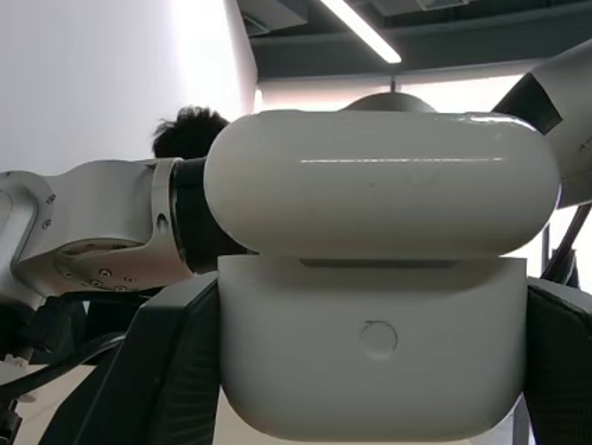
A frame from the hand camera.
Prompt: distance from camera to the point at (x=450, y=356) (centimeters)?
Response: approximately 8.2cm

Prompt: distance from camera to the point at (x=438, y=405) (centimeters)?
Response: approximately 8.2cm

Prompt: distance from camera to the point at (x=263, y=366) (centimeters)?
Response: approximately 8.5cm

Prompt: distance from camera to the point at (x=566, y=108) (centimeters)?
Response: approximately 22.8cm

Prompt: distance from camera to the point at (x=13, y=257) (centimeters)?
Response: approximately 26.7cm

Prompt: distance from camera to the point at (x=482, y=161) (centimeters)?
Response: approximately 7.4cm

